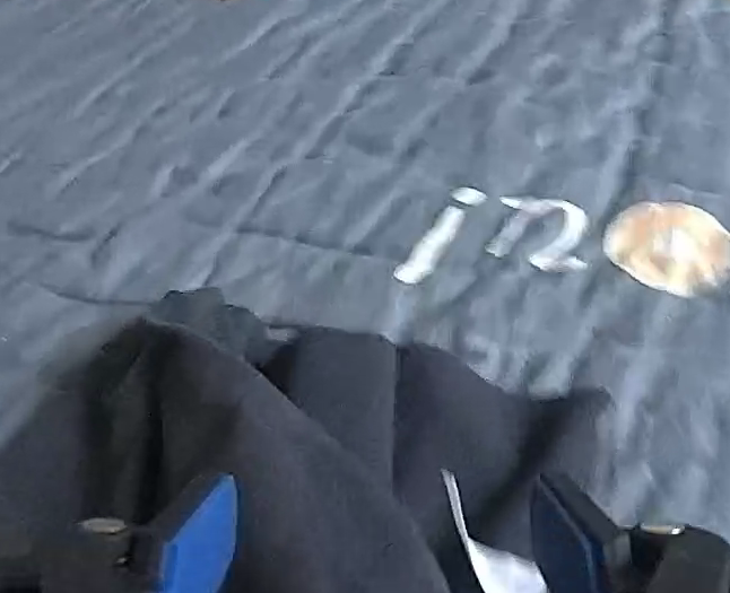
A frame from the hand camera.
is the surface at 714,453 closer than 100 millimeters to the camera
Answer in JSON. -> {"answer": false}
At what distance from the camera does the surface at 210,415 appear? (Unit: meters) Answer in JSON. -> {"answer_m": 0.24}
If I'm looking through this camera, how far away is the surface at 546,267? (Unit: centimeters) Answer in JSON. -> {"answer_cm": 35}
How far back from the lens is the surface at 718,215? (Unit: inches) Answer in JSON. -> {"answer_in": 14}
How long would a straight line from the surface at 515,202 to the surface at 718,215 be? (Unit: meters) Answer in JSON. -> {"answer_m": 0.10}
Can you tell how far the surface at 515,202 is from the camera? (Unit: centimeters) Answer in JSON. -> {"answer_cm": 39}
